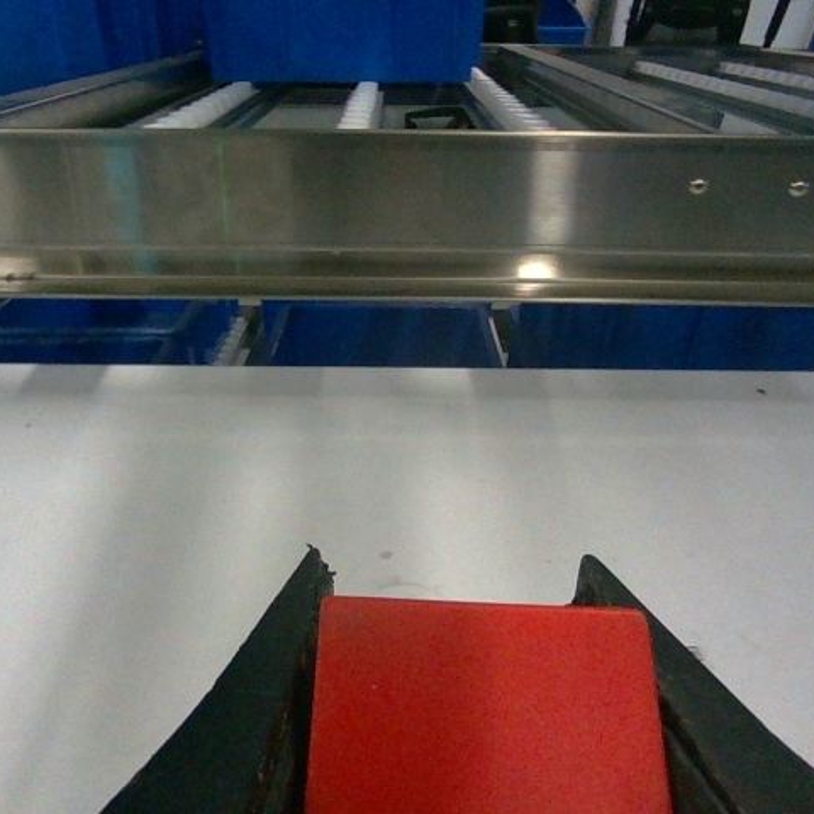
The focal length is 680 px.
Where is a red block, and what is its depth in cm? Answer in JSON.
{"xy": [460, 708], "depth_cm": 6.6}
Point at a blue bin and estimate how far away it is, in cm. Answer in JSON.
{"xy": [263, 41], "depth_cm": 80.0}
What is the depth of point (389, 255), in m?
0.411
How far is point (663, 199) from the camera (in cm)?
39.0
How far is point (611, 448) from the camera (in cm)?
44.8
